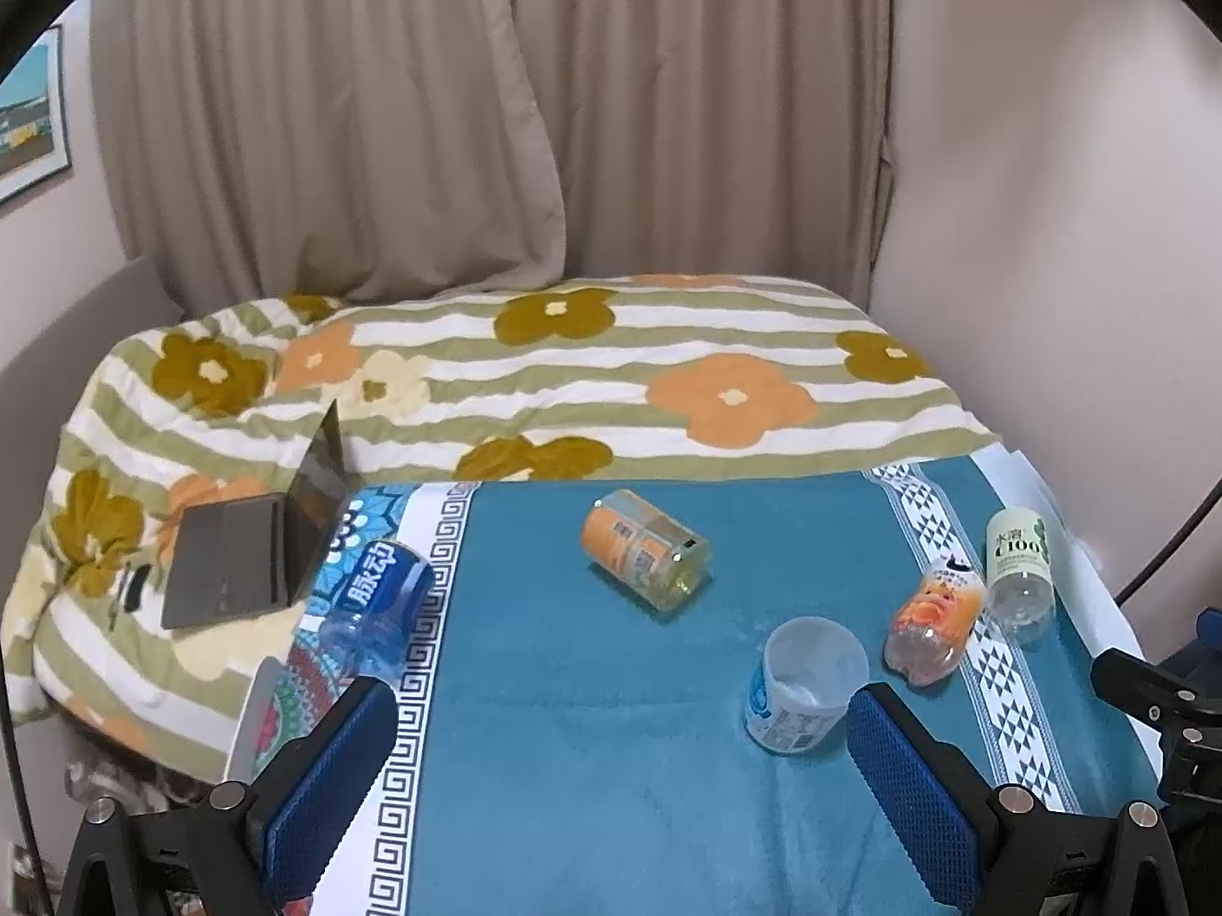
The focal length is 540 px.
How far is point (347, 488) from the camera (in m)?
0.765
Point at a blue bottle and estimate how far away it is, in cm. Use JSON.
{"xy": [378, 599], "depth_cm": 32.5}
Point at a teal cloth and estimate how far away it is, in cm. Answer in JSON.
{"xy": [629, 781], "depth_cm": 30.1}
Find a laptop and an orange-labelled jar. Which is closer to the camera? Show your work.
Laptop: pixel (256, 547), depth ≈ 68.1 cm
Orange-labelled jar: pixel (646, 547), depth ≈ 35.8 cm
Compare the depths: 35.8 < 68.1
Closer: orange-labelled jar
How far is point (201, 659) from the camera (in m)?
0.539
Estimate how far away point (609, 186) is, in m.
1.193
